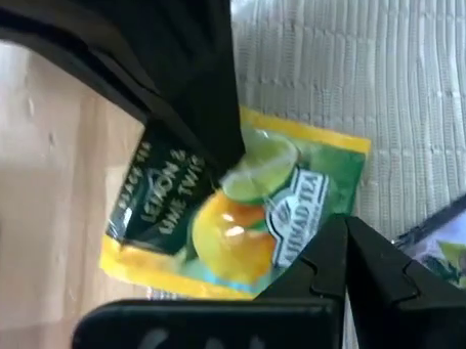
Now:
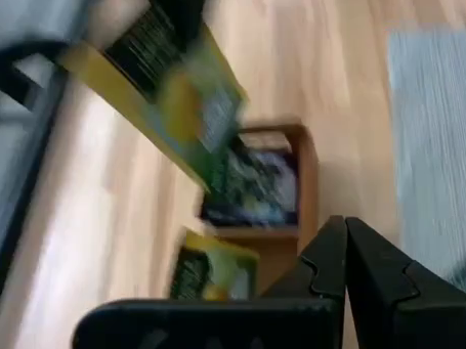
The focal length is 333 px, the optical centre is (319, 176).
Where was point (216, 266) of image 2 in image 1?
out of view
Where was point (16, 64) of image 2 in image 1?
out of view
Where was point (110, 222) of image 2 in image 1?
out of view
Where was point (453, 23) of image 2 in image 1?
out of view
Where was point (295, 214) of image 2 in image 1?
out of view
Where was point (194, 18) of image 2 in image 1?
moved
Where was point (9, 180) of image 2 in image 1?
out of view
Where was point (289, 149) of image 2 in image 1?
out of view
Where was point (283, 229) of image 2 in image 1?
out of view
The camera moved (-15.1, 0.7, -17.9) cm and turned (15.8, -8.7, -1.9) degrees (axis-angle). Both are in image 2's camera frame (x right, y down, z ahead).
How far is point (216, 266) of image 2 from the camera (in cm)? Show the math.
Same point in image 1: out of view, so can't triangulate
Depth ≈ 22.2 cm
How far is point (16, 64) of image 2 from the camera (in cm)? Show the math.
Same point in image 1: out of view, so can't triangulate
Depth ≈ 38.6 cm
